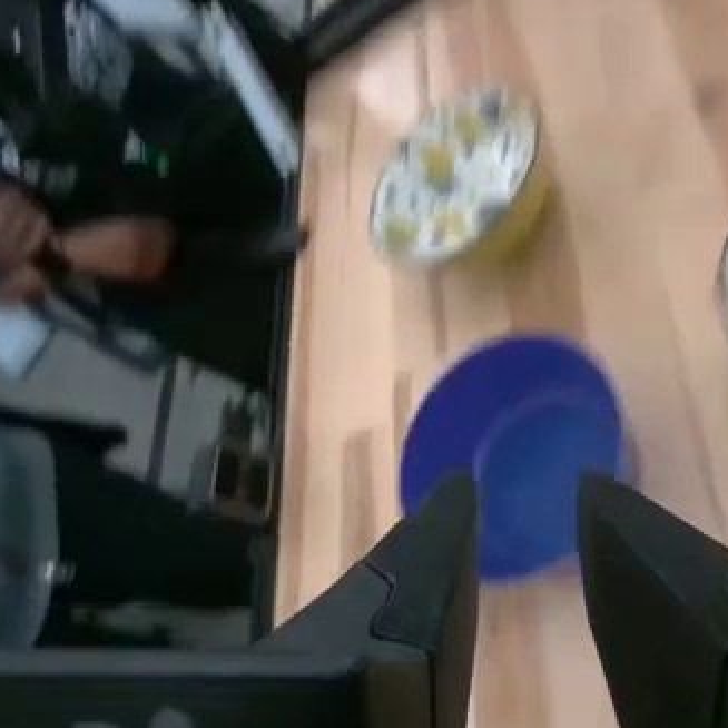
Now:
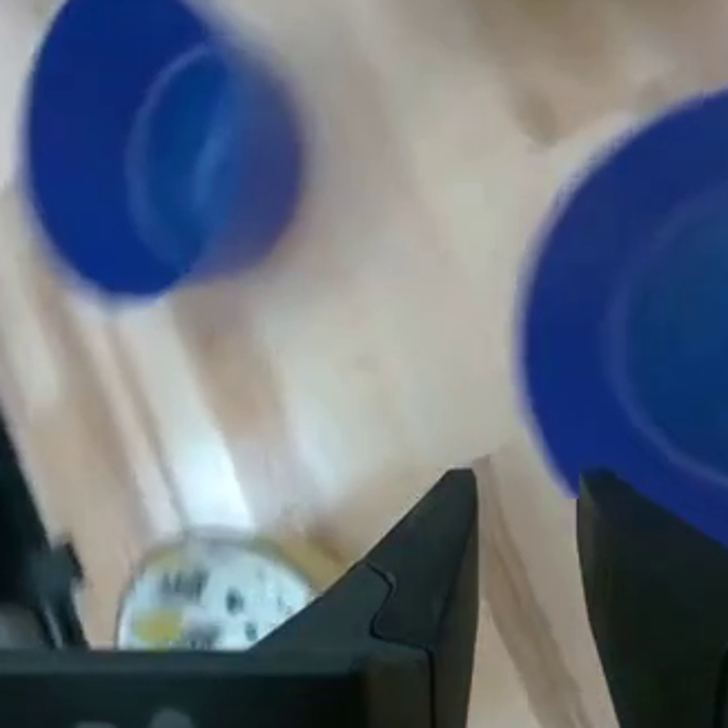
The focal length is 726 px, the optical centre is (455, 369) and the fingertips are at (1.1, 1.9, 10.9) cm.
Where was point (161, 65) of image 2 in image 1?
[528, 399]
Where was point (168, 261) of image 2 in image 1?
[485, 547]
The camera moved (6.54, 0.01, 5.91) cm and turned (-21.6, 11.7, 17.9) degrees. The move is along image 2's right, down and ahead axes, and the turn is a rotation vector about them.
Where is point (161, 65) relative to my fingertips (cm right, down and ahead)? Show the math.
Match in image 1: (528, 399)
Lens distortion: small
Corrected for the turn = (528, 399) rotated by (21.6, -11.7, -17.9) degrees = (341, 118)
Shift in x = 341 − 161 = 180 px
Pixels from centre = 341 − 455 = -114 px
Depth = (focal length × move right − pixels from centre × move ahead) / shift = (726 × 6.54 − (-114) × 5.91) / 180 = (4748.04 − (-673.74)) / 180 = 5421.78 / 180 = 30.1 cm
Right of the camera = (x − centre x) × depth / focal length = (161 − 455) × 30.1 / 726 = -12.2 cm
Down from the camera = (y − centre y) × depth / focal length = (65 − 369) × 30.1 / 726 = -12.6 cm
From the fingertips = (right, down, depth) − fingertips = (-12.2, -12.6, 30.1) − (1.1, 1.9, 10.9) = (-13.3, -14.5, 19.2) cm
Between the fingers? no
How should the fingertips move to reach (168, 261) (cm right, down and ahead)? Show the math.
Match in image 1: (485, 547)
Lens distortion: small
Corrected for the turn = (485, 547) rotated by (21.6, -11.7, -17.9) degrees = (347, 279)
Shift in x = 347 − 168 = 179 px
Pixels from centre = 347 − 455 = -108 px
Depth = (focal length × move right − pixels from centre × move ahead) / shift = (726 × 6.54 − (-108) × 5.91) / 179 = (4748.04 − (-638.28)) / 179 = 5386.32 / 179 = 30.1 cm
Right of the camera = (x − centre x) × depth / focal length = (168 − 455) × 30.1 / 726 = -11.9 cm
Down from the camera = (y − centre y) × depth / focal length = (261 − 369) × 30.1 / 726 = -4.5 cm
From the fingertips = (right, down, depth) − fingertips = (-11.9, -4.5, 30.1) − (1.1, 1.9, 10.9) = (-13.0, -6.4, 19.2) cm
Between the fingers? no
